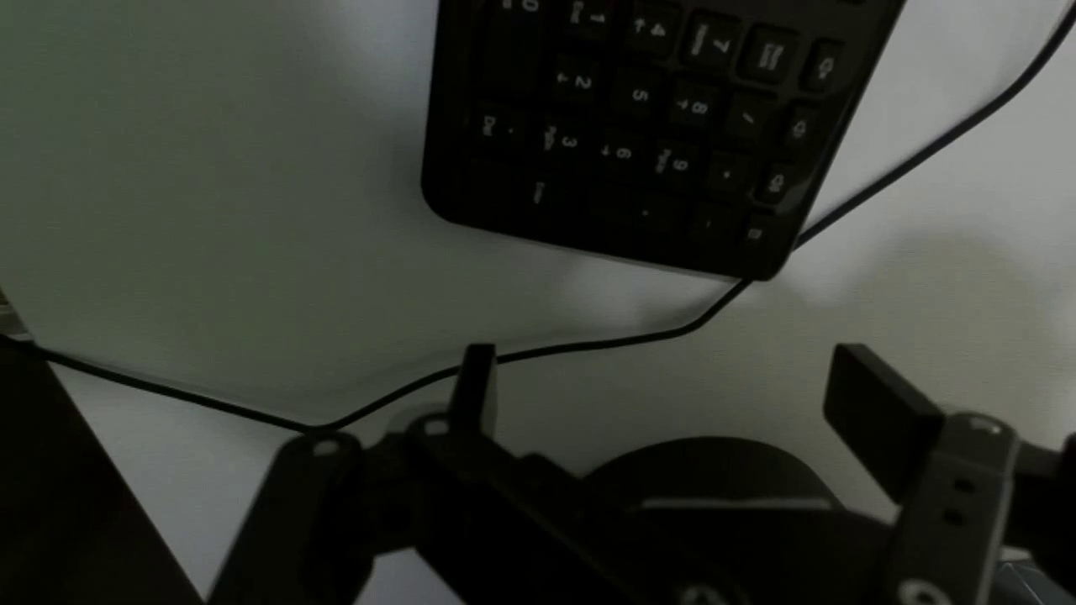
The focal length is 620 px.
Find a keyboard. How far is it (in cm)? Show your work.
Location: (640, 118)
Edges: (426, 139), (840, 139)
Size in the image = 840 − 426 = 414 px
Real size ≈ 13.7 cm
Depth = focal length × real size / size in the image = 620 × 13.7 / 414 = 20.5 cm
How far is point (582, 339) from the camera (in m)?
0.267
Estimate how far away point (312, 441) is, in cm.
10.7
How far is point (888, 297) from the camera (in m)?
0.270
